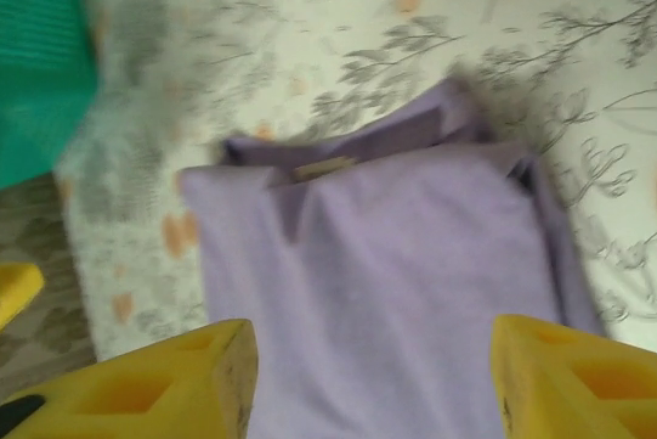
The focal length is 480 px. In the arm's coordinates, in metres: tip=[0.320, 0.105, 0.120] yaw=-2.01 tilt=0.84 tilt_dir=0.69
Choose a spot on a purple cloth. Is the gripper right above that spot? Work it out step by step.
Purple cloth: at (373, 270)
Spot straight below the gripper: (585, 230)
Offset right in the picture: about -0.082 m
Offset up in the picture: about -0.028 m
Picture right, in the arm's axes = (cos(yaw), sin(yaw)) = (cos(-2.01), sin(-2.01)) = (-0.425, -0.905)
Picture up, in the arm's axes = (-sin(yaw), cos(yaw)) = (0.905, -0.425)
Move = offset right * picture right + offset up * picture up = -0.082 * (-0.425, -0.905) + (-0.028) * (0.905, -0.425) = (0.010, 0.086) m
Target = tip + move = (0.320, 0.105) + (0.010, 0.086) = (0.330, 0.191) m
Length of the move = sqrt(0.010^2 + 0.086^2) = 0.087 m
Lined up (within 0.02 m)? 0.087 >= 0.02, so no
